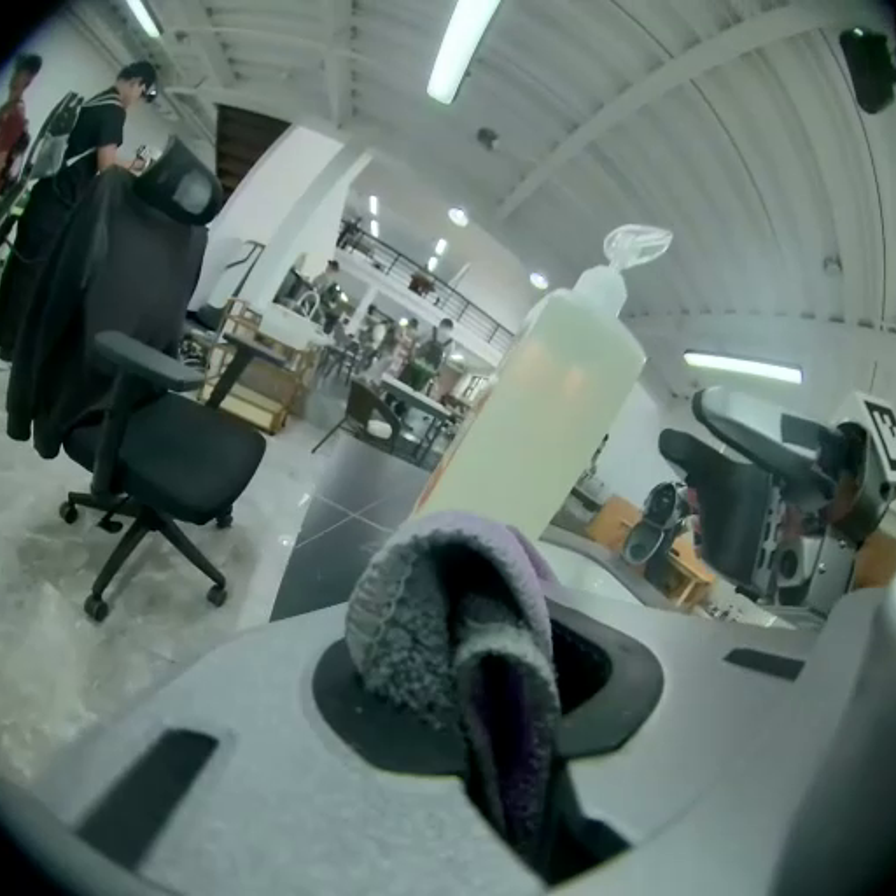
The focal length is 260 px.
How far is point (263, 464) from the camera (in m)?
1.412
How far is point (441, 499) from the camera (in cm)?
17.2
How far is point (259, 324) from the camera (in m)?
1.465
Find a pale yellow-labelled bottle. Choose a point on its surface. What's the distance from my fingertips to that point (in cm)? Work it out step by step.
Where the fingertips would meet: pixel (492, 570), depth ≈ 11.0 cm
Pale yellow-labelled bottle: pixel (511, 464), depth ≈ 16.6 cm
Ahead = object depth - fingertip depth = 16.6 - 11.0 = 5.6 cm
Right of the fingertips ≈ 1.6 cm
Down from the fingertips ≈ -4.3 cm
Straight-line distance = √(ahead² + right² + down²) = √(5.6² + 1.6² + (-4.3)²) = 7.2 cm
